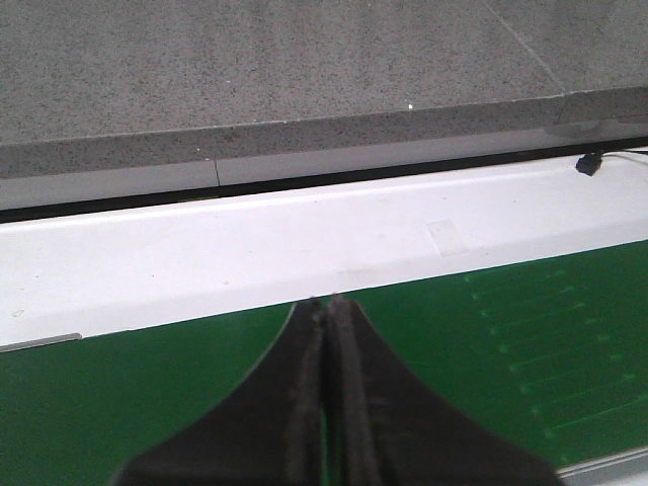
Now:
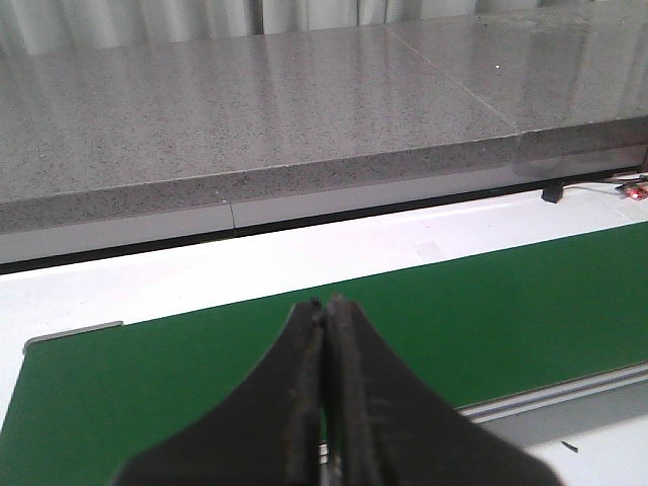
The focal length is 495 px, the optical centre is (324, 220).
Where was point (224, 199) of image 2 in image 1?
[206, 157]
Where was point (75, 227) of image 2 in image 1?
[26, 180]
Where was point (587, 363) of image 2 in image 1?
[636, 431]
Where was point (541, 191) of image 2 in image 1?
[576, 159]
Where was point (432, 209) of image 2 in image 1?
[450, 174]
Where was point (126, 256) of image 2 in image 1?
[87, 215]
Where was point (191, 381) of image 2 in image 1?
[162, 427]
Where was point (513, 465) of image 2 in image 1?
on the gripper
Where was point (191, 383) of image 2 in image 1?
[162, 429]
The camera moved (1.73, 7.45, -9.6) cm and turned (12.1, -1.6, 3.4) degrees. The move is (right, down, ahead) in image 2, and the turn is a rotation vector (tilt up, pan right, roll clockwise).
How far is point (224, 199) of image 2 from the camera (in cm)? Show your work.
Match in image 1: (206, 157)
Lens distortion: small
Without the rotation = (206, 157) rotated by (-12.1, 1.6, -3.4) degrees = (220, 269)
Parallax in y = 269 - 199 = 70 px
Pixels from centre = 269 - 220 = 49 px
Depth = (focal length * move down - pixels from centre * move ahead) / parallax = (495 * 7.45 - 49 * (-9.6)) / 70 = (3687.75 - (-470.4)) / 70 = 4158.15 / 70 = 59.4 cm
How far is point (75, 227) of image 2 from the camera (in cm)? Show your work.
Match in image 1: (26, 180)
Lens distortion: small
Without the rotation = (26, 180) rotated by (-12.1, 1.6, -3.4) degrees = (43, 302)
Parallax in y = 302 - 227 = 75 px
Pixels from centre = 302 - 220 = 82 px
Depth = (focal length * move down - pixels from centre * move ahead) / parallax = (495 * 7.45 - 82 * (-9.6)) / 75 = (3687.75 - (-787.2)) / 75 = 4474.95 / 75 = 59.7 cm
